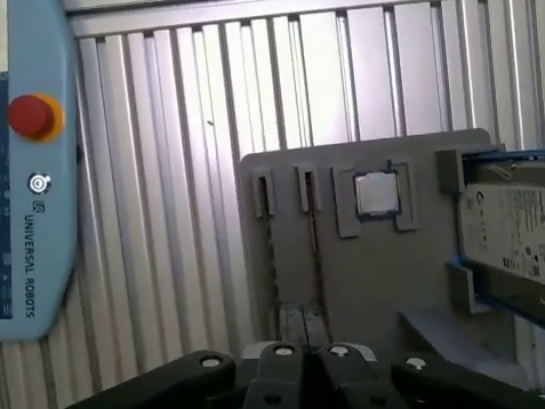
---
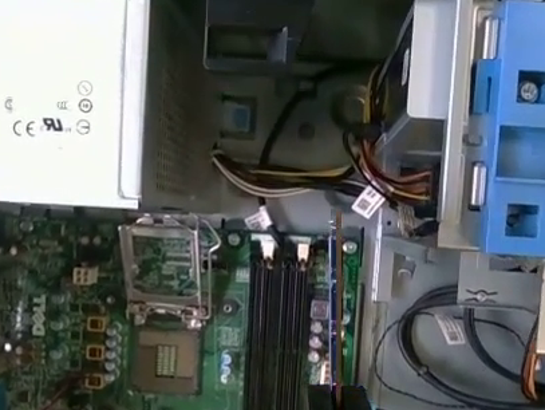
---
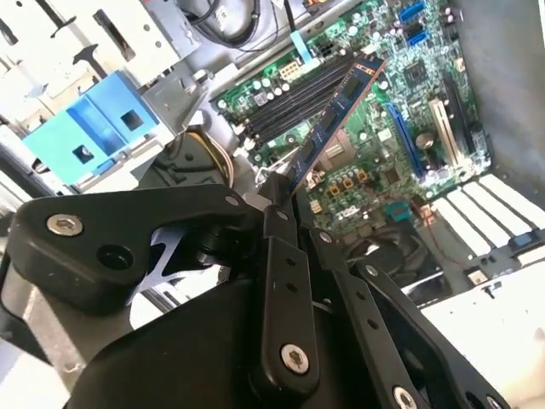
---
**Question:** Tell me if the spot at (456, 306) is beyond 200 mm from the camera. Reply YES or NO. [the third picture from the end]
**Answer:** YES.

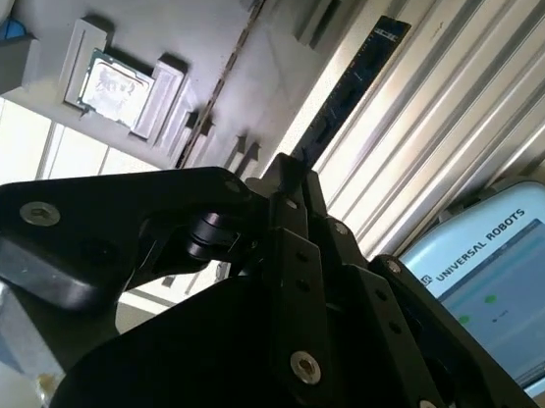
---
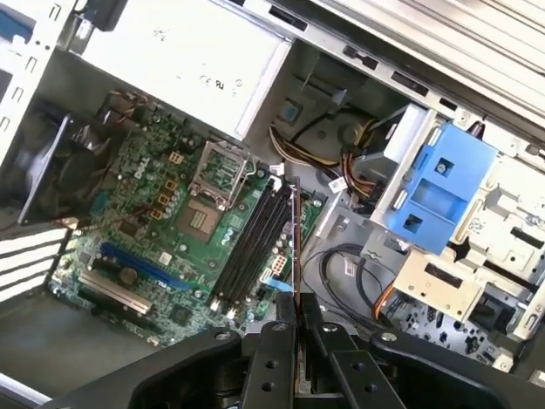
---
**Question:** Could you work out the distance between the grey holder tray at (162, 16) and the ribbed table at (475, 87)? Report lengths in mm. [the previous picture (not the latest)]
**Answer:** Somewhere around 207 mm.

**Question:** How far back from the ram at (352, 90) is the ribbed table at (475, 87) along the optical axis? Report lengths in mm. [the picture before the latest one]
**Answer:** Just about 118 mm.

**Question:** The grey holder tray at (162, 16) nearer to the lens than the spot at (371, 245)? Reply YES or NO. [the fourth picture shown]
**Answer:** YES.

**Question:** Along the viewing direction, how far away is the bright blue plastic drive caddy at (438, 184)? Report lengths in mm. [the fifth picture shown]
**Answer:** The depth is 230 mm.

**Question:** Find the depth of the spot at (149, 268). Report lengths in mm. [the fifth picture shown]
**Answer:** About 387 mm from the camera.

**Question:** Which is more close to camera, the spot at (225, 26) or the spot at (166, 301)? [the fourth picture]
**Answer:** The spot at (225, 26) is nearer.

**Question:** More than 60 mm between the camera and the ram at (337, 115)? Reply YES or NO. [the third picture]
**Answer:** YES.

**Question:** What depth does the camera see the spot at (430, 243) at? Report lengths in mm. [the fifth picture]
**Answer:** The spot at (430, 243) sits about 233 mm away.

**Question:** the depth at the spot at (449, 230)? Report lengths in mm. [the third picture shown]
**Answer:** The camera is 374 mm from the spot at (449, 230).

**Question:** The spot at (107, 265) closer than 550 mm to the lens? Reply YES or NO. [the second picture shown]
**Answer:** YES.

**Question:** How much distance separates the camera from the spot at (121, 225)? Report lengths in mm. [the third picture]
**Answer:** I'd estimate 79 mm.

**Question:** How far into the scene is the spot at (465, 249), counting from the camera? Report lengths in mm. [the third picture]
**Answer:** That's 342 mm.

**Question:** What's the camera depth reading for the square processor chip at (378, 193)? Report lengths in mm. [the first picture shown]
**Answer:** That's 360 mm.

